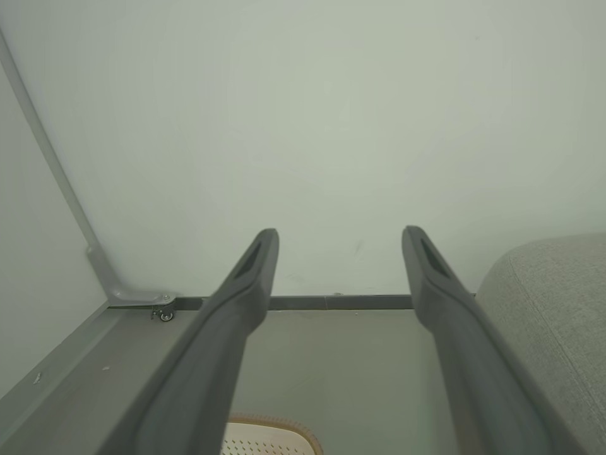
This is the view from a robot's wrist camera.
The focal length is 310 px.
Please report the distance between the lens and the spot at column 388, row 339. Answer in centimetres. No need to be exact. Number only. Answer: 76
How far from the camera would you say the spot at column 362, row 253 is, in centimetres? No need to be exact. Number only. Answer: 80
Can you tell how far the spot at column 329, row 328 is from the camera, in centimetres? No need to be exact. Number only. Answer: 83
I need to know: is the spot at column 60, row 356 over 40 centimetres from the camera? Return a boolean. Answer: true
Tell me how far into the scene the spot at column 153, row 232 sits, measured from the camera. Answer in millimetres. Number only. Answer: 917
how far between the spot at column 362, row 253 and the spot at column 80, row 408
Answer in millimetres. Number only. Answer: 787
